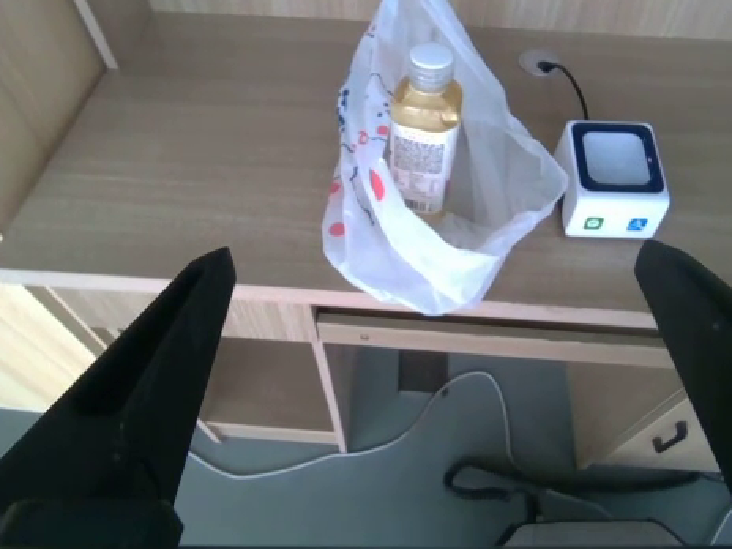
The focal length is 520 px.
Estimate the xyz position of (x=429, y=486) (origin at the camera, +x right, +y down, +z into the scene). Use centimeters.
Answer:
(12.3, 41.4, 101.2)

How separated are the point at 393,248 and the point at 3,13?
0.452 meters

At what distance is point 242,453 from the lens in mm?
1060

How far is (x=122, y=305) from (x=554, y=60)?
23.63 inches

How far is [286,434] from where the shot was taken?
1.022 meters

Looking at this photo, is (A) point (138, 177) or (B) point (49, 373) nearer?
(A) point (138, 177)

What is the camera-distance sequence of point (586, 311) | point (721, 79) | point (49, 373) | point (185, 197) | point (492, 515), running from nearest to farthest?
point (586, 311) < point (185, 197) < point (721, 79) < point (49, 373) < point (492, 515)

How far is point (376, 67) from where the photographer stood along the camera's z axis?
0.459 m

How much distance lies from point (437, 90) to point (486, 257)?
0.456ft

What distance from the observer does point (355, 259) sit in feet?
1.471

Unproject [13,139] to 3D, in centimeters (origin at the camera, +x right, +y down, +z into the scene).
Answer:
(-36.7, -14.0, 55.8)

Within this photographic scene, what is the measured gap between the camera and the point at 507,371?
3.771ft

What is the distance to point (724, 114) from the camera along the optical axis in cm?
62.1

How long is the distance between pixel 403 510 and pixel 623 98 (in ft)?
2.593

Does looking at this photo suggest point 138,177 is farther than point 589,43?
No

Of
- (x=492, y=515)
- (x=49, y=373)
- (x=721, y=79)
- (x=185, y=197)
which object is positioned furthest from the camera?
(x=492, y=515)

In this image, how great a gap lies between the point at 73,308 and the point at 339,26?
1.630 feet

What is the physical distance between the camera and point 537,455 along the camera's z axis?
104.1 cm

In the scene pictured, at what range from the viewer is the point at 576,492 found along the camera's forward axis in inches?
39.29

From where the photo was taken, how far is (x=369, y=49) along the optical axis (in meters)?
0.505

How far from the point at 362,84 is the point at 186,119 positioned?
9.76 inches

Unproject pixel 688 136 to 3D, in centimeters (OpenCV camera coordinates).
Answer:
(37.3, -16.0, 59.8)

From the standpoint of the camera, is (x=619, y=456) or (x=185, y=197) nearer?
(x=185, y=197)
